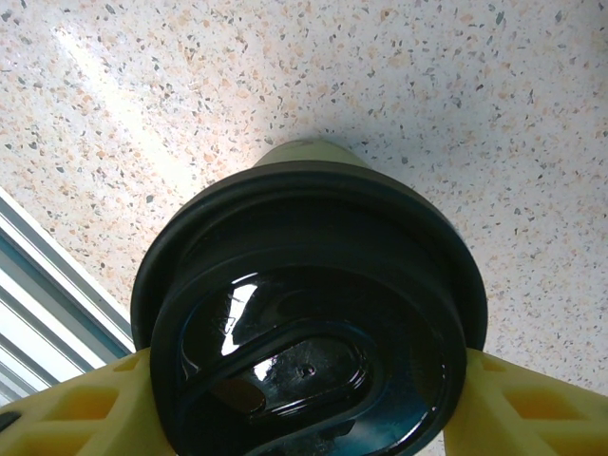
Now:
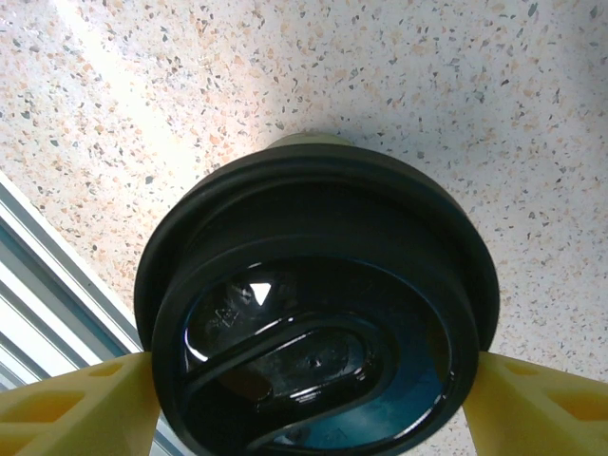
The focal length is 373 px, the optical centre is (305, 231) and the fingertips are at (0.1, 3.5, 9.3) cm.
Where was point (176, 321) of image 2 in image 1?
[173, 331]
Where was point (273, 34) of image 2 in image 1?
[256, 57]
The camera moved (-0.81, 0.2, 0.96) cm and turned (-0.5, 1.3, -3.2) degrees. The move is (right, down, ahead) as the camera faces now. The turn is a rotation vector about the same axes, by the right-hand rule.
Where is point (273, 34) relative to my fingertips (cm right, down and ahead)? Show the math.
Match in image 1: (256, 57)
Lens distortion: small
Without the rotation = (256, 57) rotated by (0.5, -1.3, 3.2) degrees = (257, 50)
Parallax in x = 257 - 273 = -16 px
Pixels from centre = 257 - 305 = -48 px
Depth = (focal length * move right - pixels from centre * move ahead) / parallax = (373 * (-0.81) - (-48) * 0.96) / (-16) = (-302.13 - (-46.08)) / (-16) = -256.05 / (-16) = 16.0 cm
Right of the camera = (x - centre x) * depth / focal length = (273 - 305) * 16.0 / 373 = -1.4 cm
Down from the camera = (y - centre y) * depth / focal length = (34 - 231) * 16.0 / 373 = -8.5 cm
From the fingertips = (right, down, depth) - fingertips = (-1.4, -8.5, 16.0) - (0.1, 3.5, 9.3) = (-1.5, -12.0, 6.7) cm
Is that point where the fingertips would close? no
